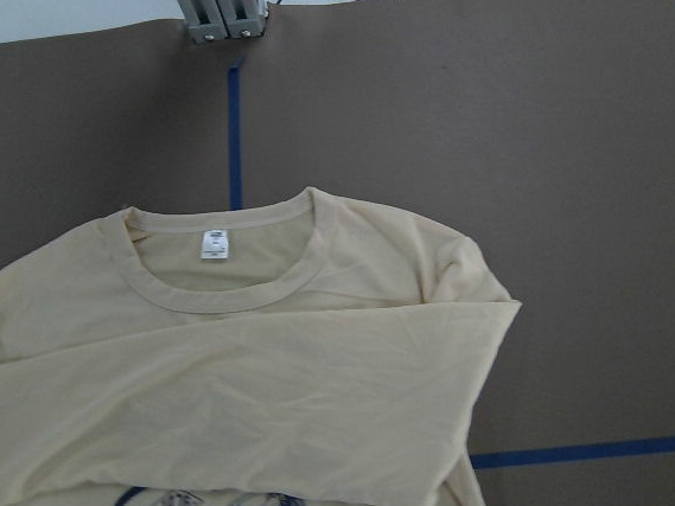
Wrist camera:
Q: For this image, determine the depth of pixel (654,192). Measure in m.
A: 0.435
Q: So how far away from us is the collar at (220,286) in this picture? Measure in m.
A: 0.438
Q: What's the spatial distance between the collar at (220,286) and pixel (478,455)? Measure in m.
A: 0.232
